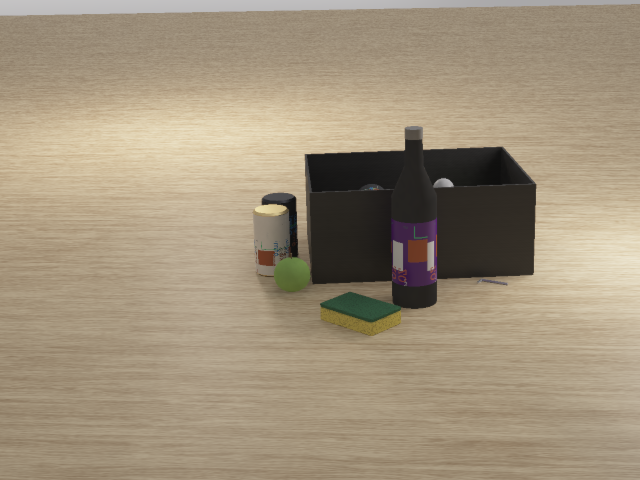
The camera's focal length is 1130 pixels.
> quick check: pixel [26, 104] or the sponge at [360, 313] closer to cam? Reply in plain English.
The sponge at [360, 313] is the nearer one.
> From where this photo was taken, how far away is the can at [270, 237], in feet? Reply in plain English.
Roughly 6.7 feet from the viewpoint.
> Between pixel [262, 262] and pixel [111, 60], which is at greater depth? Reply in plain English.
Pixel [111, 60] is the more distant one.
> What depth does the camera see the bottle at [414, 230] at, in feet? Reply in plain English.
The bottle at [414, 230] sits about 6.1 feet away.
